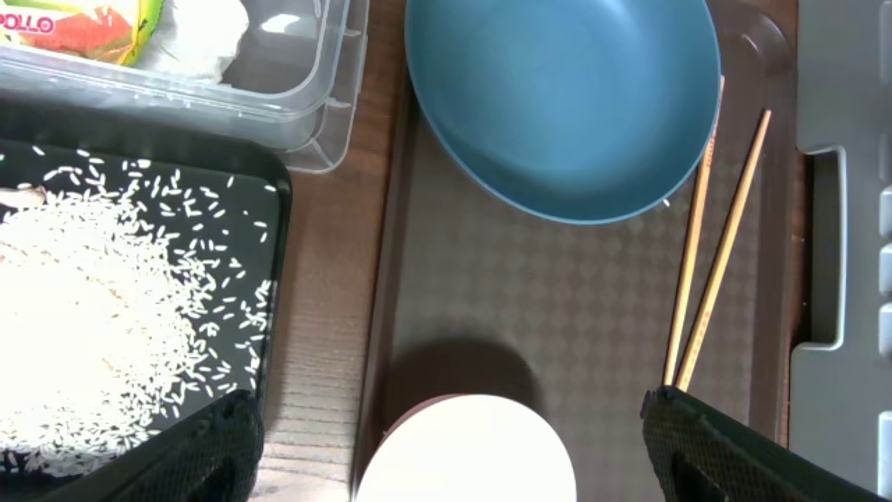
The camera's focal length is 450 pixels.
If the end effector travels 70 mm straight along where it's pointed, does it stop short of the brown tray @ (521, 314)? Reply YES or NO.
YES.

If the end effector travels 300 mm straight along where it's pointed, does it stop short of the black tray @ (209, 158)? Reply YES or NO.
NO.

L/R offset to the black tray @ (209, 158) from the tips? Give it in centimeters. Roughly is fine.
Left 13 cm.

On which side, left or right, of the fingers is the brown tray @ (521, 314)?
Right.

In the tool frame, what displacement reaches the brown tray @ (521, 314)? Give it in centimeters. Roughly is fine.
Right 5 cm; down 9 cm; forward 18 cm.

